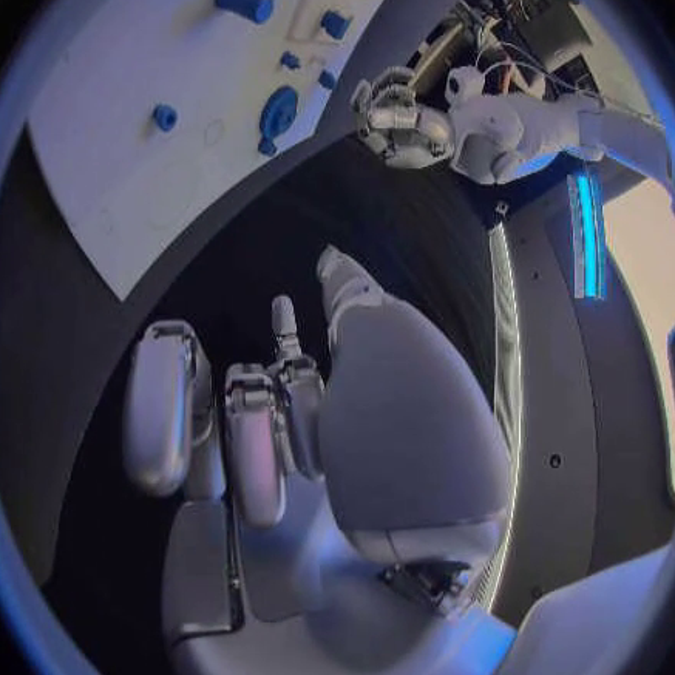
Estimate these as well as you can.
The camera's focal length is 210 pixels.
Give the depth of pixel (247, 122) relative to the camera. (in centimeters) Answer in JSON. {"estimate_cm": 17.8}
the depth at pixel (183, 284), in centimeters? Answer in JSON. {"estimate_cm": 26.3}
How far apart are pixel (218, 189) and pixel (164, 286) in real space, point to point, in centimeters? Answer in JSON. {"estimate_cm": 13.4}
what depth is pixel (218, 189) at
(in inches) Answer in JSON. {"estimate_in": 8.6}
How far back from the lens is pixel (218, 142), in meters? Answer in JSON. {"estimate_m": 0.162}
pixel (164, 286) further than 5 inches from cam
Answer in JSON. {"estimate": true}
